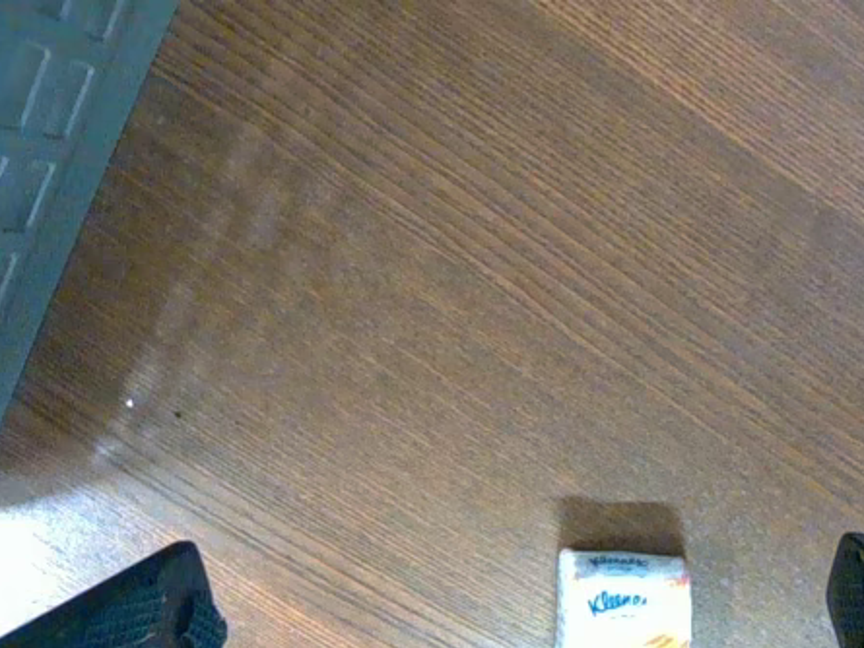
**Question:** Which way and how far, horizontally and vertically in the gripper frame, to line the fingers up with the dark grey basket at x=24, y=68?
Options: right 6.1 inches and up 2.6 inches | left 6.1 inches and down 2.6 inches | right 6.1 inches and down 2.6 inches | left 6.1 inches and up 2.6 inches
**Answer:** left 6.1 inches and up 2.6 inches

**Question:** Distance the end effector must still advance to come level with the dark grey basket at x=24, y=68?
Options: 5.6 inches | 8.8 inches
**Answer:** 5.6 inches

